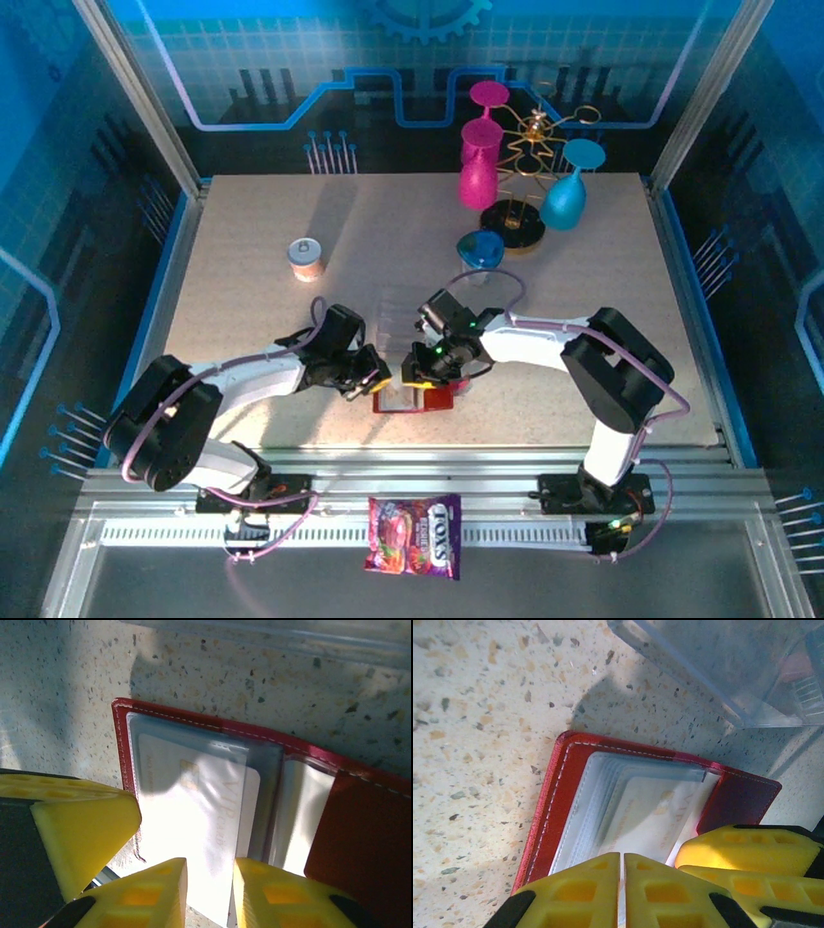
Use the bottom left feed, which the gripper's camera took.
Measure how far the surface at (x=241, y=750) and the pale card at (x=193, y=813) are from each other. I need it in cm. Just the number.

3.7

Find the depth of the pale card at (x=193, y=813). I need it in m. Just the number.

0.102

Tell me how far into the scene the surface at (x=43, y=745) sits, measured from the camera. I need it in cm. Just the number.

20.7

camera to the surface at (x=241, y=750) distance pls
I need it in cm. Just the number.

7.8

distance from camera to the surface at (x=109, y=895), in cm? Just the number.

6.4

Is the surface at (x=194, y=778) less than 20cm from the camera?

Yes.

